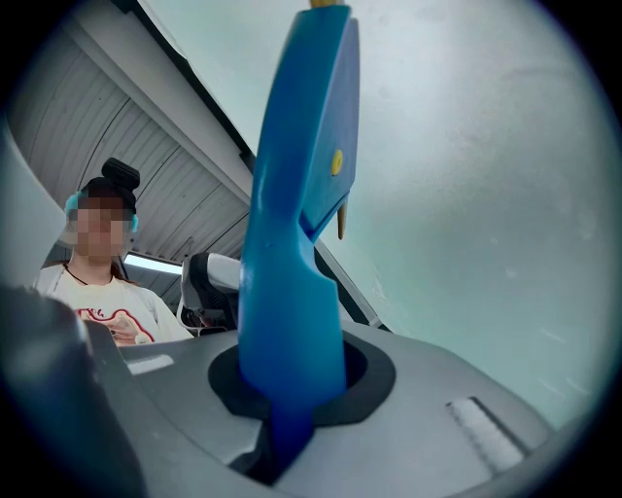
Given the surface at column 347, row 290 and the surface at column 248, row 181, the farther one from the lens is the surface at column 248, row 181.
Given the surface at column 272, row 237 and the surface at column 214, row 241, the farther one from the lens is the surface at column 214, row 241.
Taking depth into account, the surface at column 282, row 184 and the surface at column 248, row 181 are 190.7 cm apart.
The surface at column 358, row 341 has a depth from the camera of 6.8 cm.
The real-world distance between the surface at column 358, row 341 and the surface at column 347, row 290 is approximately 73.4 cm.
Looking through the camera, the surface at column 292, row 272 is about 6.0 cm away.
